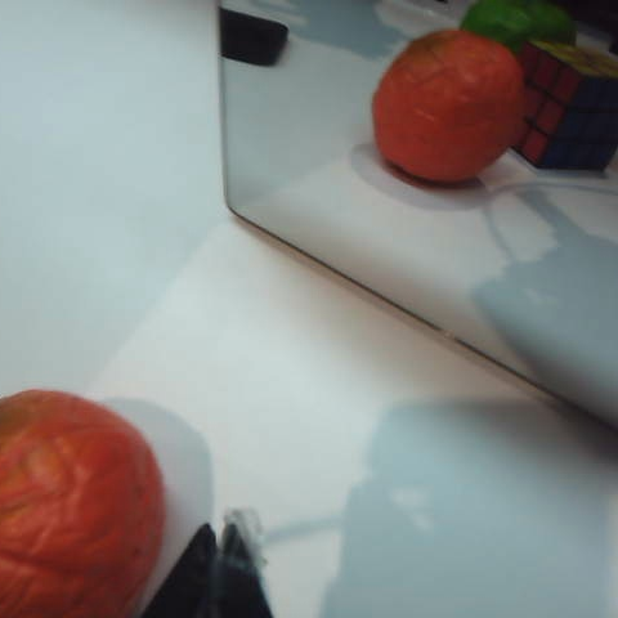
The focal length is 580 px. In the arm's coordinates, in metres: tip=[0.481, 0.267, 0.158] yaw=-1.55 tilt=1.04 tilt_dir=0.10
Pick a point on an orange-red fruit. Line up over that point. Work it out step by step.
Orange-red fruit: at (25, 514)
Where the gripper would land: (292, 575)
Offset right in the picture ≈ -0.057 m
Offset up in the picture ≈ 0.009 m
Picture right, in the arm's axes = (cos(yaw), sin(yaw)) = (cos(-1.55), sin(-1.55)) = (0.021, -1.000)
Picture up, in the arm's axes = (-sin(yaw), cos(yaw)) = (1.000, 0.021)
Move = offset right · picture right + offset up · picture up = -0.057 · (0.021, -1.000) + 0.009 · (1.000, 0.021) = (0.008, 0.057) m
Goal = tip + move = (0.481, 0.267) + (0.008, 0.057) = (0.489, 0.324) m
Length of the move = √(0.008² + 0.057²) = 0.058 m
Lined up to begin with (within 0.02 m)? 0.058 ≥ 0.02, so no
